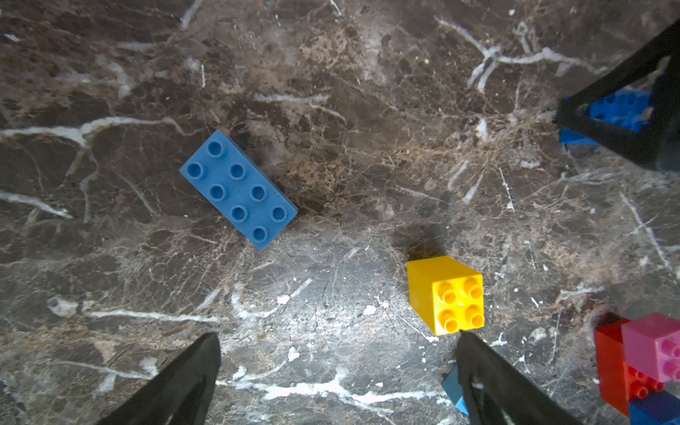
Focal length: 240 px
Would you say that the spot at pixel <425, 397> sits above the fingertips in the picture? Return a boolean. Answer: false
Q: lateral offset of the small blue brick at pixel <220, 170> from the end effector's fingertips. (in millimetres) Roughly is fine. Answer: left 67
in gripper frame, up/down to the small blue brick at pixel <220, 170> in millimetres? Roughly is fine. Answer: up 47
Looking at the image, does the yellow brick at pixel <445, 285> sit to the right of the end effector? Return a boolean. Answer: true
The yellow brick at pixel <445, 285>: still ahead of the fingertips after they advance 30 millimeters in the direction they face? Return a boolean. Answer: true
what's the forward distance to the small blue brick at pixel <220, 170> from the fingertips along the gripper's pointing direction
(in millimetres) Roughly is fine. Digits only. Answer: 70
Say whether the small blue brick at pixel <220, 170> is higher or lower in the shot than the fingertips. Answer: higher
